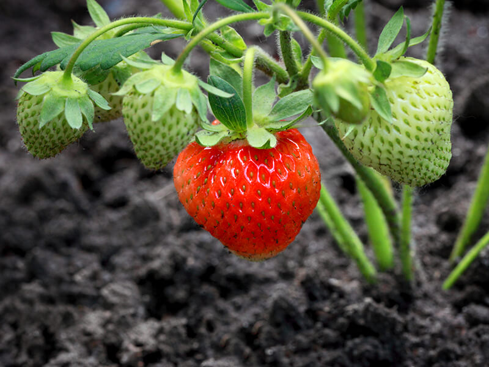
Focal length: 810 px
50mm of clearance, enough for the unripe green strawberry at (x=408, y=129)? True or false?

True

The ripe red strawberry at (x=250, y=191) — how wide is it in reality? Reply in plain English.

The physical width of the ripe red strawberry at (x=250, y=191) comes out to 38mm.

How far into the scene is the curved green stem at (x=119, y=24), counting from the camera? Reply in plain English.

Relative to the camera, the curved green stem at (x=119, y=24) sits at a depth of 206mm.

Determine the length of the strawberry crown at (x=64, y=98). Reply in plain English.

Physically, the strawberry crown at (x=64, y=98) is about 24mm in length.

